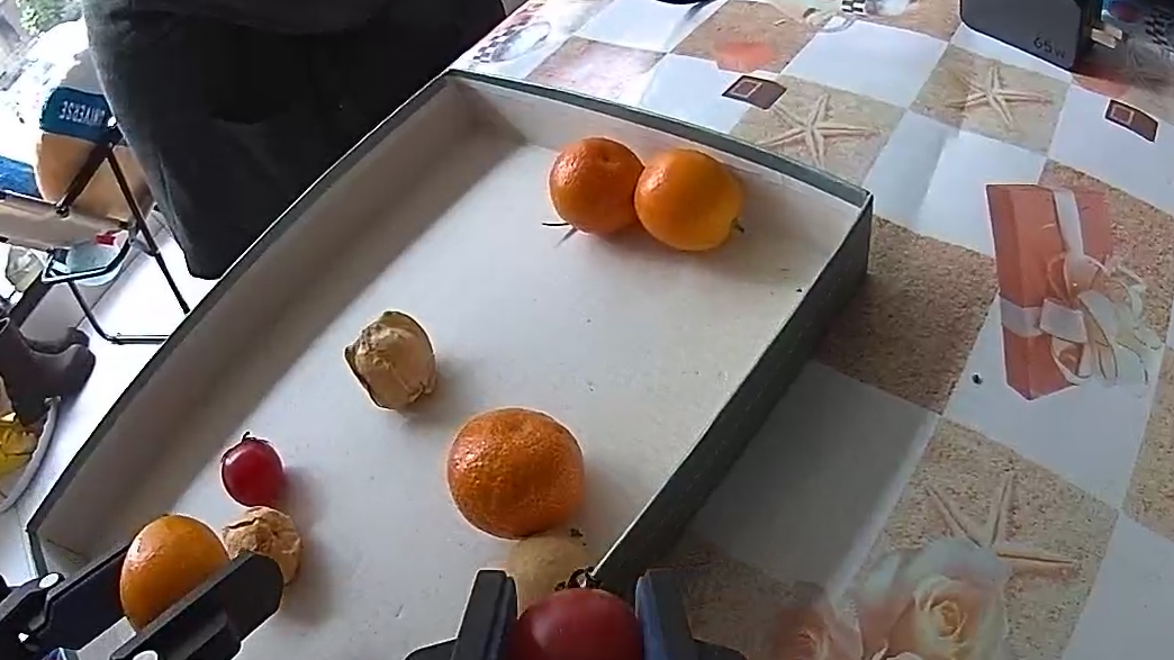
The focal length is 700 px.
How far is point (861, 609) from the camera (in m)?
0.16
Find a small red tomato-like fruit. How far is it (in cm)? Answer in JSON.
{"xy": [572, 652], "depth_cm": 10.1}
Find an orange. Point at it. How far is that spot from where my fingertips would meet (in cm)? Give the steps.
Where the fingertips would meet: pixel (582, 603), depth ≈ 12.9 cm
Orange: pixel (511, 463), depth ≈ 17.8 cm
Forward = object depth - fingertip depth = 17.8 - 12.9 = 4.9 cm
Right of the fingertips ≈ -1.8 cm
Down from the fingertips ≈ -2.3 cm
Distance = √(forward² + right² + down²) = √(4.9² + (-1.8)² + (-2.3)²) = 5.7 cm
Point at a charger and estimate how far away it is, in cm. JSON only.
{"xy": [1035, 2], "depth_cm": 21.8}
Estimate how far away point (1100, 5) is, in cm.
20.9
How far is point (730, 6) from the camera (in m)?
0.32
